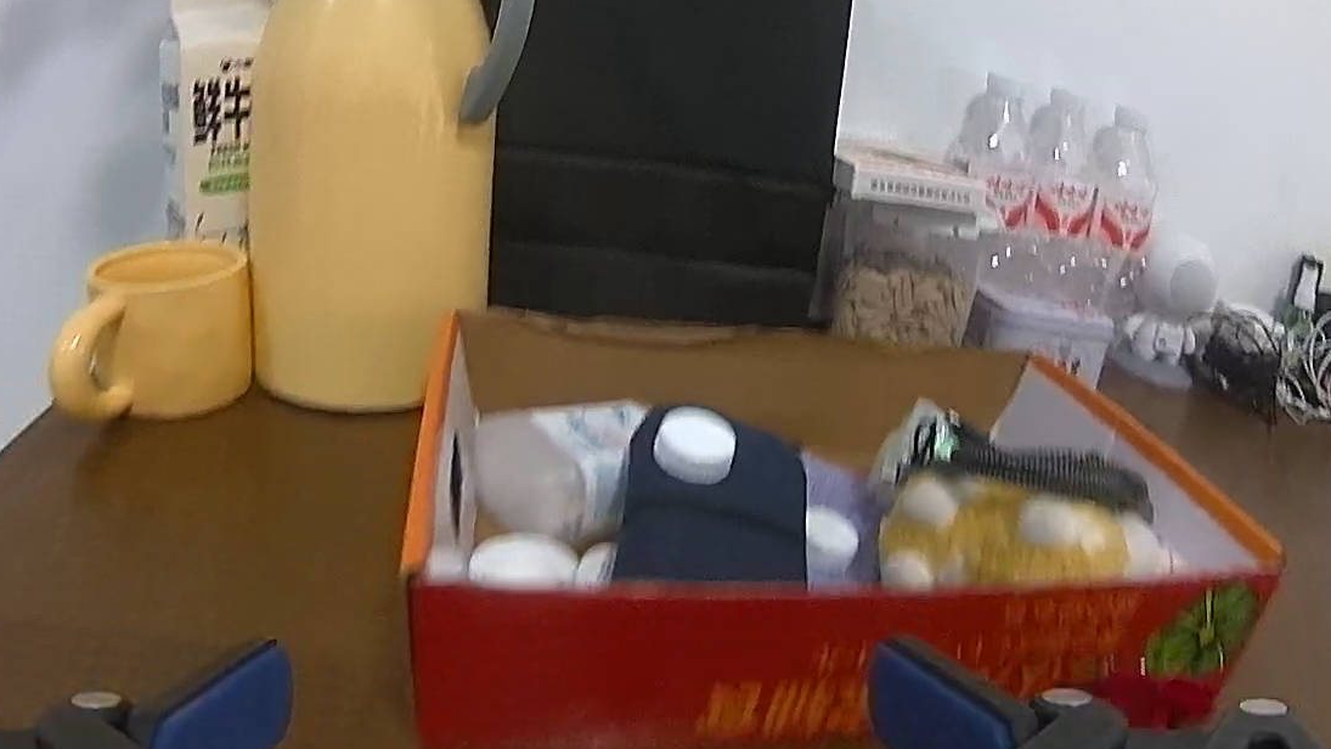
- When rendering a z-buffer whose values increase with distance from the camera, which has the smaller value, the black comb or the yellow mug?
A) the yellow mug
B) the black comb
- B
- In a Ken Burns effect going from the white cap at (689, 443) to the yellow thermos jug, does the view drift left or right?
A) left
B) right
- A
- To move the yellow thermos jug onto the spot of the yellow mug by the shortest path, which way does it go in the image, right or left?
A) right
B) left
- B
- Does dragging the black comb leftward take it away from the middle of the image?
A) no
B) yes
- A
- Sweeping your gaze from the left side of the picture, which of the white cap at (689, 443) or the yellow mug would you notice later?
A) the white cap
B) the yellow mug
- A
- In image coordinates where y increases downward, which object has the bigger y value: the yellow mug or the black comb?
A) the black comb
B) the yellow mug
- A
